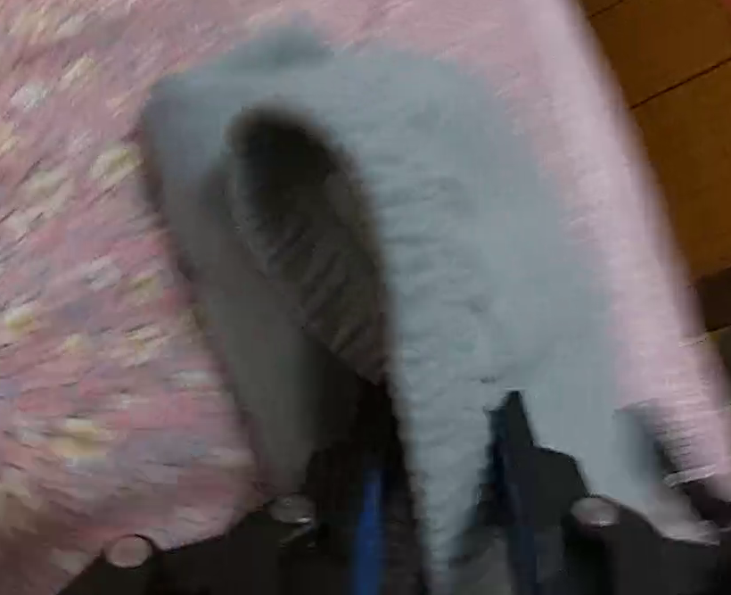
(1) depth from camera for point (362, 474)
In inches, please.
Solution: 3.8 in
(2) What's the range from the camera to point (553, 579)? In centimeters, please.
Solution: 7.3 cm
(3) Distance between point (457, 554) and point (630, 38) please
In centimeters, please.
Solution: 195.4 cm
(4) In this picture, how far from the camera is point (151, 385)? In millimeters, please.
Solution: 127 mm
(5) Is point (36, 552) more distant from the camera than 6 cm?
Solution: Yes
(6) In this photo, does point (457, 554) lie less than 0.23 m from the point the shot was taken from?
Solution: Yes
